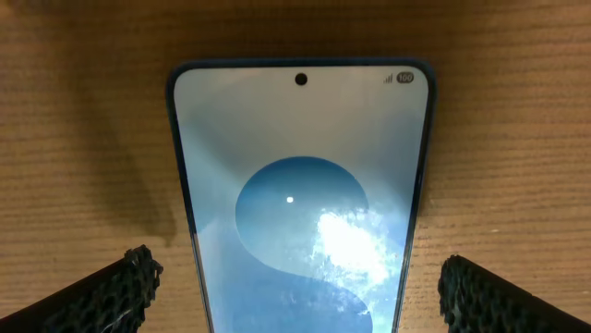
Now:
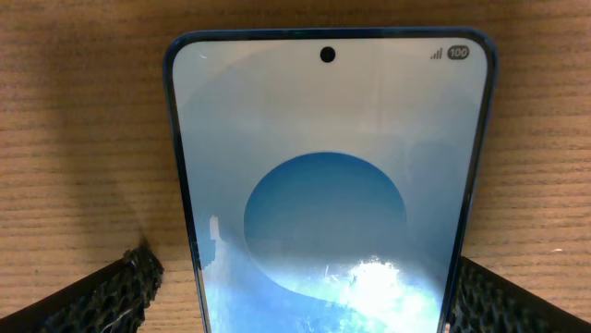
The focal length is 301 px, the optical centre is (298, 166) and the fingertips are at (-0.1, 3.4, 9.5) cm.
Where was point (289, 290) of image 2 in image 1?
[275, 269]
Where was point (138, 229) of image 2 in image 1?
[145, 222]
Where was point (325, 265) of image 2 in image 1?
[303, 248]
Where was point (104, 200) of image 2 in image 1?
[115, 198]
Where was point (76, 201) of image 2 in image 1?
[90, 199]
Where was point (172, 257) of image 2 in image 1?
[174, 244]
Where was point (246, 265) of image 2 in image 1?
[238, 250]
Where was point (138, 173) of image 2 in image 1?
[145, 174]
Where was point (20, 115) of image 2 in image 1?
[40, 127]
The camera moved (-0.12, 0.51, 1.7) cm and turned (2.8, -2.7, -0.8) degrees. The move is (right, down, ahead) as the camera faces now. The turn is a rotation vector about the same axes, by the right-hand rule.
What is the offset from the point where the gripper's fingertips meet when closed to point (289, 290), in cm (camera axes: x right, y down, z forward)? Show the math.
Match in image 1: (275, 269)
Lens distortion: small
With the camera's turn undone = (275, 269) rotated by (-2.8, 2.7, 0.8) degrees = (287, 285)
Shift in y = 285 - 290 = -5 px, too small to triangulate
Depth by eye ≈ 8.8 cm
Right of the camera = (x - centre x) · depth / focal length = (289 - 298) · 8.8 / 301 = -0.3 cm
Down from the camera = (y - centre y) · depth / focal length = (290 - 166) · 8.8 / 301 = 3.6 cm
Offset = (right, down, depth) - fingertips = (-0.3, 3.6, 8.8) - (-0.1, 3.4, 9.5) = (-0.2, 0.2, -0.7) cm
If I closed now, would that point be between the fingertips? yes
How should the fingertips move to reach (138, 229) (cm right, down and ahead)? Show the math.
Match in image 1: (145, 222)
Lens distortion: small
With the camera's turn undone = (145, 222) rotated by (-2.8, 2.7, 0.8) degrees = (160, 234)
Shift in x = 160 - 138 = 22 px
Pixels from centre = 160 - 298 = -138 px
Depth = (focal length · move right - pixels from centre · move ahead) / shift = (301 · (-0.12) - (-138) · 1.7) / 22 = (-36.12 - (-234.6)) / 22 = 198.48 / 22 = 9.0 cm
Right of the camera = (x - centre x) · depth / focal length = (138 - 298) · 9.0 / 301 = -4.8 cm
Down from the camera = (y - centre y) · depth / focal length = (229 - 166) · 9.0 / 301 = 1.9 cm
Offset = (right, down, depth) - fingertips = (-4.8, 1.9, 9.0) - (-0.1, 3.4, 9.5) = (-4.7, -1.5, -0.5) cm
If I closed now, would that point be between the fingertips? maybe
